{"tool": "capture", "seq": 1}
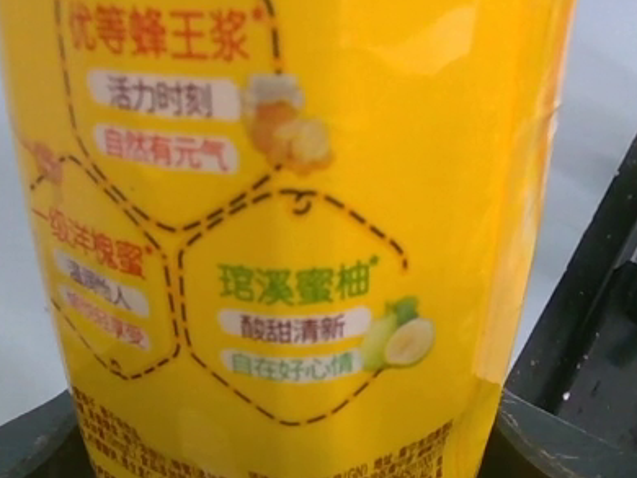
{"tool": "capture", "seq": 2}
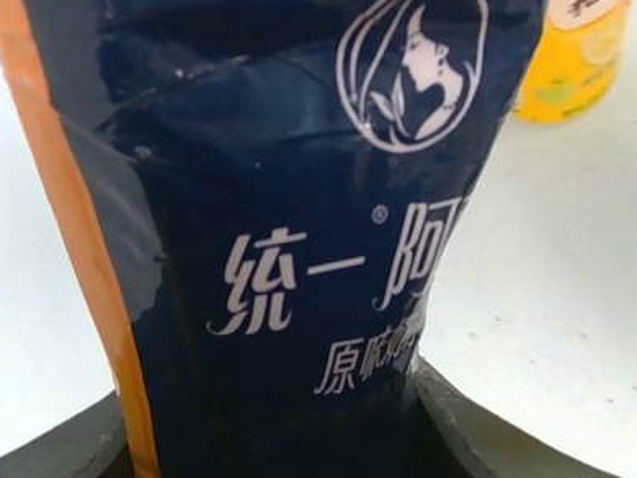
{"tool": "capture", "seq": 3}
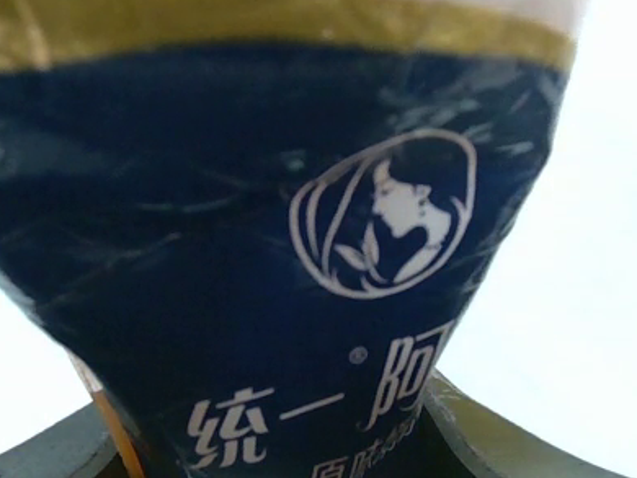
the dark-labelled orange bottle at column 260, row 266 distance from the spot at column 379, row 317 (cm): 1.6
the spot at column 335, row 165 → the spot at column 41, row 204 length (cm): 2.6
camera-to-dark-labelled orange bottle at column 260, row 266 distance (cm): 6.3
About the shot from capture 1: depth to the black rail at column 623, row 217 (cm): 42.6
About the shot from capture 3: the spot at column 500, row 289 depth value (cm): 34.8
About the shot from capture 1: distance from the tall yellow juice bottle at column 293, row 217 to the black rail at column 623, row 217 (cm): 41.9
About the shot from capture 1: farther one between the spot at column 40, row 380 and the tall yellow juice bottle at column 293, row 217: spot at column 40, row 380
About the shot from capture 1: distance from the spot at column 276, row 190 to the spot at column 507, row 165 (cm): 2.7
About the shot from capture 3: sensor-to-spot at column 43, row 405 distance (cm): 38.8
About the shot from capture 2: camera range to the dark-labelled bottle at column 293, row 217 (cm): 6.6
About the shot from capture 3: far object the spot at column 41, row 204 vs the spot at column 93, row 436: spot at column 93, row 436
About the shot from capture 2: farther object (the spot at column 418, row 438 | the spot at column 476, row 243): spot at column 476, row 243
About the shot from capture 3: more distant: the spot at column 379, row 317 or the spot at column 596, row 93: spot at column 596, row 93
